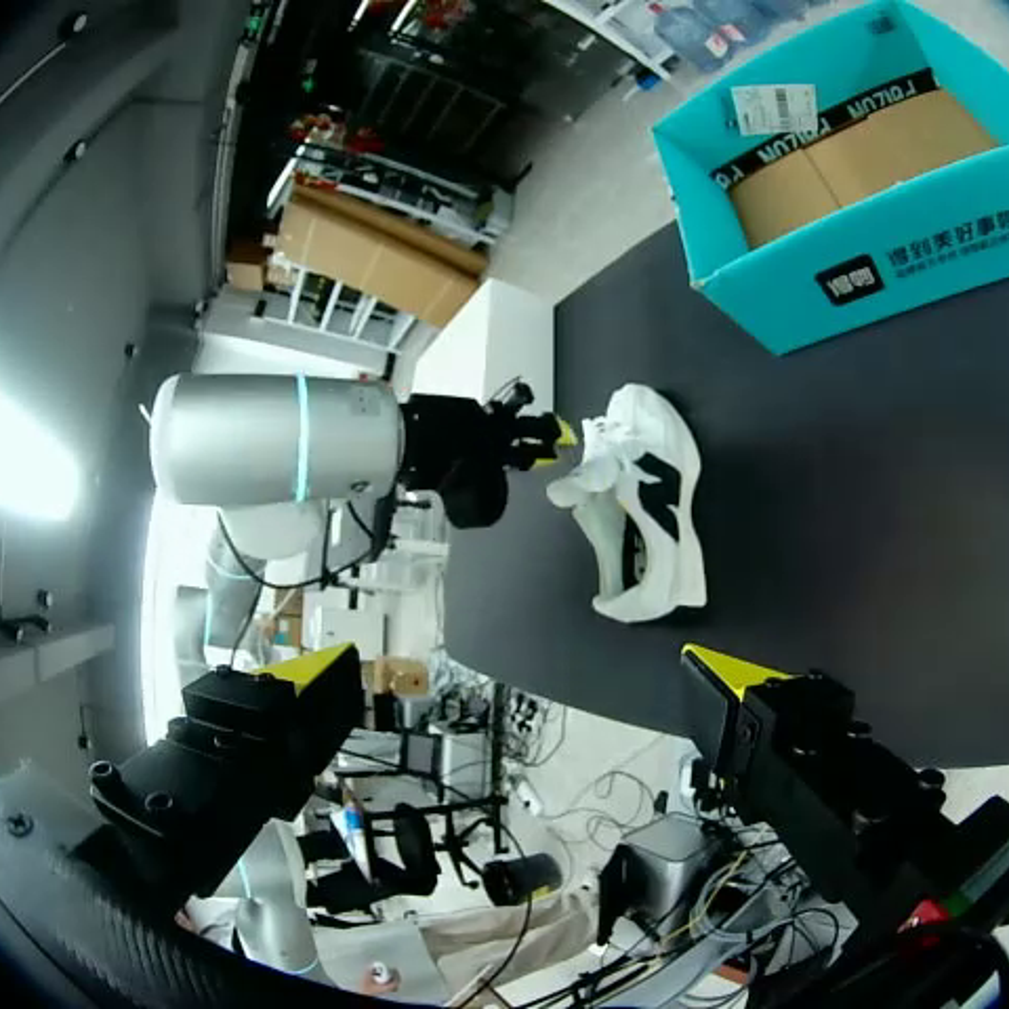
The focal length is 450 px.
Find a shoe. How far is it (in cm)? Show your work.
Location: (637, 474)
Edges: (582, 529), (697, 482)
Apparent size = sqrt((697 - 582)^2 + (529 - 482)^2) = 124 px
Real size ≈ 14.0 cm
Depth = focal length * real size / apparent size = 450 * 14.0 / 124 = 50.8 cm
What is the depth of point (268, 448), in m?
0.265
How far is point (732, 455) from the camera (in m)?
0.447
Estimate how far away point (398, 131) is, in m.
3.084
